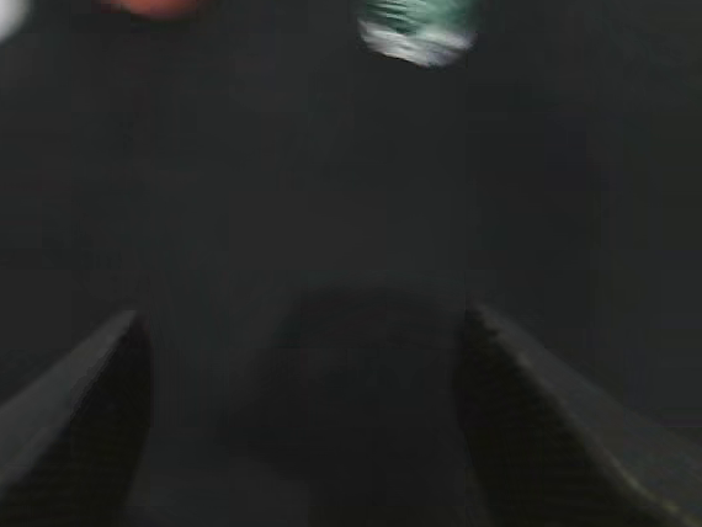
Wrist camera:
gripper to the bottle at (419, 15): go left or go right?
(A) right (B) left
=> A
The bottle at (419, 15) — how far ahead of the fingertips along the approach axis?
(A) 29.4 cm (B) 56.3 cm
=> A
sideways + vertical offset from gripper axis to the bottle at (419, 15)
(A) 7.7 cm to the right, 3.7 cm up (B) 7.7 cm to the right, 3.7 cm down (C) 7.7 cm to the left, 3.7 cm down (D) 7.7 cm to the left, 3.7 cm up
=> A
